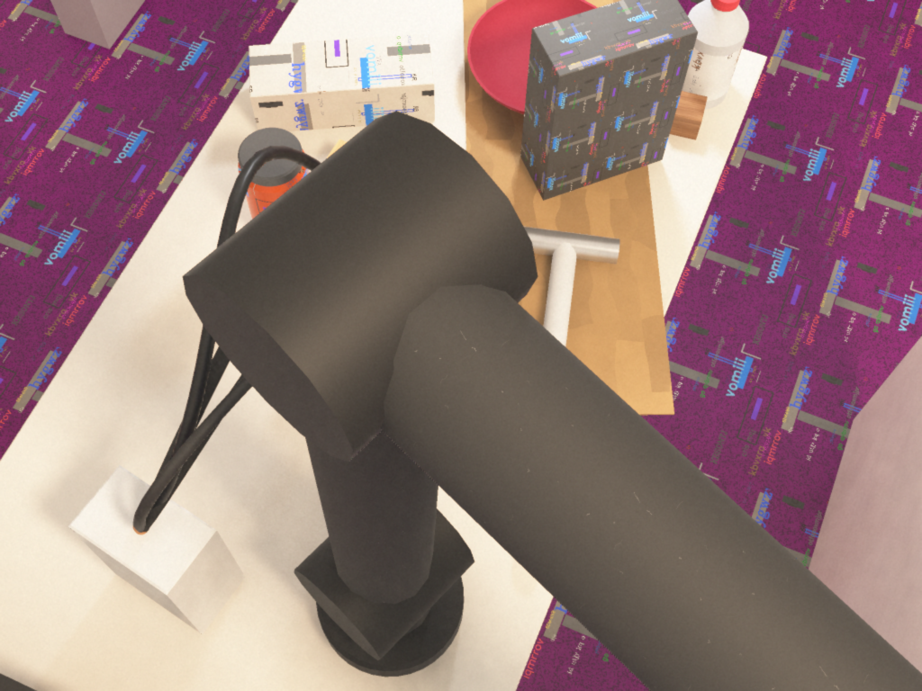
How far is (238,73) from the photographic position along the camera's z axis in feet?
7.644

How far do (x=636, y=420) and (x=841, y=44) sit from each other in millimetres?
2152

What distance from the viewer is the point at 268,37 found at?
2372 mm

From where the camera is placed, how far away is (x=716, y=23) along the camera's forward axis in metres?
1.207

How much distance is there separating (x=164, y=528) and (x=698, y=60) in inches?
29.33

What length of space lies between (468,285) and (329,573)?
1.621 feet

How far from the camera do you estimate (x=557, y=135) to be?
3.778 feet

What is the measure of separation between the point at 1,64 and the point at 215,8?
17.59 inches

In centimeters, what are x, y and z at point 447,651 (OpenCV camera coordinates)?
(-1.2, 27.7, 104.0)

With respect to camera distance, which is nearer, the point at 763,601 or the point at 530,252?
the point at 763,601

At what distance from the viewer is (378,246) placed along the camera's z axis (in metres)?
0.440

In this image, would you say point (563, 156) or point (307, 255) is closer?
point (307, 255)

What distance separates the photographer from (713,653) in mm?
418

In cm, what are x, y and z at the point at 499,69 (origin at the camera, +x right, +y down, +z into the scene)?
(4.4, -31.8, 132.5)

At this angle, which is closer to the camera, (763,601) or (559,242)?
(763,601)

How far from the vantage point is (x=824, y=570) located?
1756 mm

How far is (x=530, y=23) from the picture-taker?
1.344 metres
